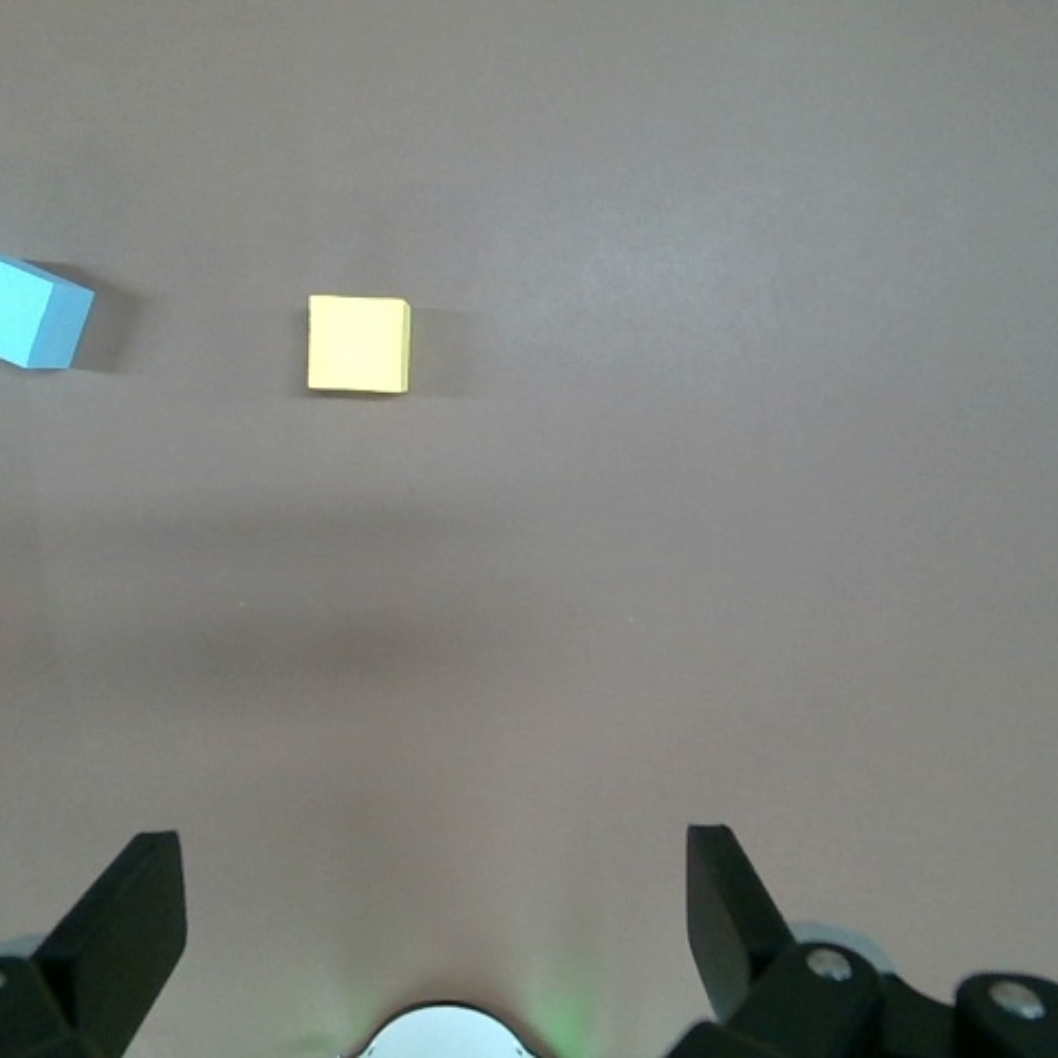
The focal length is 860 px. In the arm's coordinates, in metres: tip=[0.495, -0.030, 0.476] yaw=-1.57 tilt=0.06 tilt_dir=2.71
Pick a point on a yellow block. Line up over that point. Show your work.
Yellow block: at (358, 331)
Going straight down, the gripper lands at: (487, 502)
Offset right in the image ≈ -0.082 m
Offset up in the image ≈ 0.122 m
Image right, in the arm's axes = (cos(yaw), sin(yaw)) = (cos(-1.57), sin(-1.57)) = (0.001, -1.000)
Image up, in the arm's axes = (-sin(yaw), cos(yaw)) = (1.000, 0.001)
Move = offset right · image right + offset up · image up = -0.082 · (0.001, -1.000) + 0.122 · (1.000, 0.001) = (0.122, 0.082) m
Target = tip + move = (0.495, -0.030) + (0.122, 0.082) = (0.617, 0.052) m
Length of the move = √(0.122² + 0.082²) = 0.147 m
Already lined up (within 0.02 m)? 0.147 ≥ 0.02, so no
